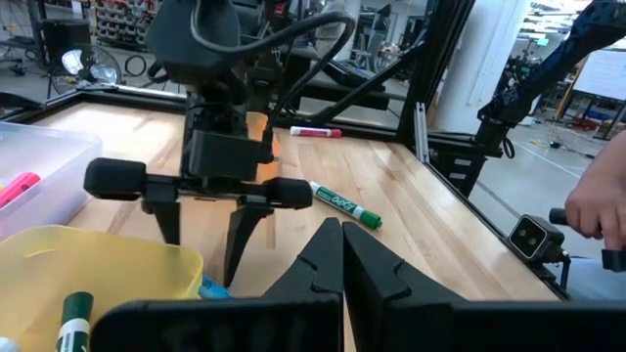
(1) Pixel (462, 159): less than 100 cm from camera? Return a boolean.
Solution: True
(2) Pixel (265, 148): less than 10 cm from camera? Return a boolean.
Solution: False
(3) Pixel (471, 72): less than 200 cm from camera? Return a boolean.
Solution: False
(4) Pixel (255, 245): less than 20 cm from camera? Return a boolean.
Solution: False
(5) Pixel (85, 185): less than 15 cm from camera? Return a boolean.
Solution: False
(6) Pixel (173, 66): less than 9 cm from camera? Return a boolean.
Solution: False
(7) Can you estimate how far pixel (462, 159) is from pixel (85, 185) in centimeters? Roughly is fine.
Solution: 84 cm
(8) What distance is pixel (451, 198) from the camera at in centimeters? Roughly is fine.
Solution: 55 cm
